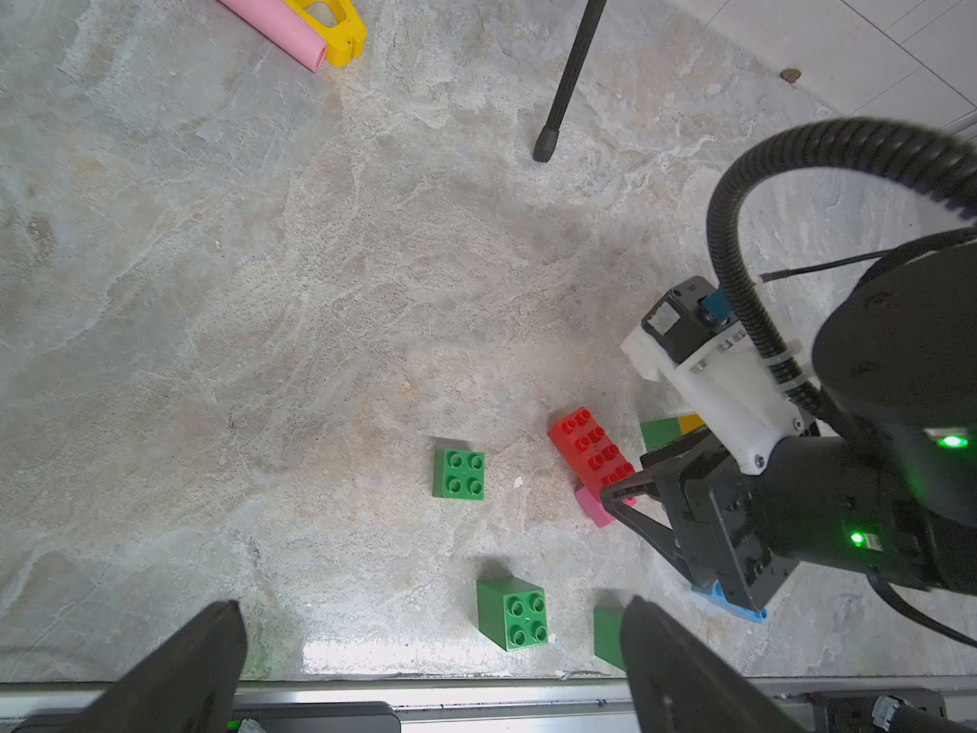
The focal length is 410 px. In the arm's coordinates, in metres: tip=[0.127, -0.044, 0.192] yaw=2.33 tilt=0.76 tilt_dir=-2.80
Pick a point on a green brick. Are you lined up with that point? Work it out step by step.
Green brick: pixel (513, 604)
Spot straight below the gripper: (330, 530)
Error right in the picture: about 0.115 m
Error up in the picture: about -0.044 m
Picture right, in the arm's axes = (cos(yaw), sin(yaw)) = (cos(2.33), sin(2.33)) = (-0.688, 0.725)
Picture up, in the arm's axes = (-sin(yaw), cos(yaw)) = (-0.725, -0.688)
Move = error right * picture right + error up * picture up = 0.115 * (-0.688, 0.725) + (-0.044) * (-0.725, -0.688) = (-0.047, 0.114) m
Goal = tip + move = (0.127, -0.044) + (-0.047, 0.114) = (0.080, 0.070) m
Distance to move = sqrt((-0.047)^2 + 0.114^2) = 0.123 m
Lined up (within 0.02 m)? 0.123 >= 0.02, so no
